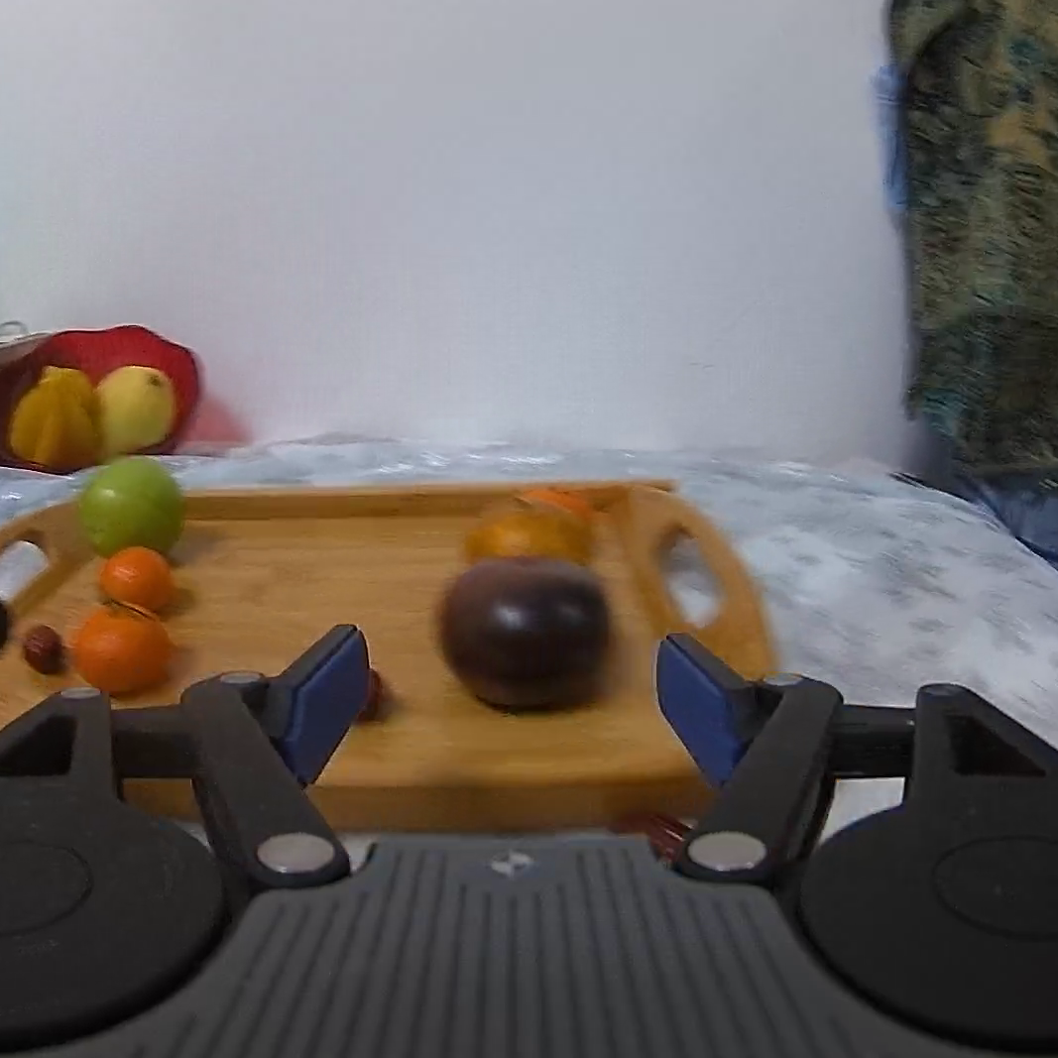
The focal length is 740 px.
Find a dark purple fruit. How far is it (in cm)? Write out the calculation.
Location: (526, 625)
Opposite edges: (440, 633), (610, 633)
Apparent size = 610 - 440 = 170 px
Real size ~ 5.8 cm
Depth = focal length * real size / apparent size = 740 * 5.8 / 170 = 25.2 cm
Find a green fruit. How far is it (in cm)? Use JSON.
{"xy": [129, 504], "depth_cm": 34.0}
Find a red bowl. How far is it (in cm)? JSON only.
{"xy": [102, 351], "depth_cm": 66.4}
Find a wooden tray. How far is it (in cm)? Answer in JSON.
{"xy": [273, 566], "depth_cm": 36.8}
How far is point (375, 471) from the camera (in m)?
0.56
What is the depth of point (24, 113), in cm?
65.9
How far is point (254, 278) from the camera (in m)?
0.71
